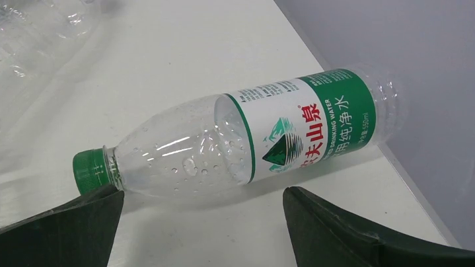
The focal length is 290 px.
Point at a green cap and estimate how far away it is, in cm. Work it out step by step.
Pixel: (88, 162)
Edges: (74, 174), (106, 168)
Size in pixels = √((106 − 74)² + (174 − 168)²) = 33 px
Actual size ≈ 1.9 cm
Distance from the camera = focal length × actual size / size in pixels = 290 × 1.9 / 33 = 16.7 cm
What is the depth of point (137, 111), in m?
0.245
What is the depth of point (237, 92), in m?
0.186
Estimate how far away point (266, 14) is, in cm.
33.6
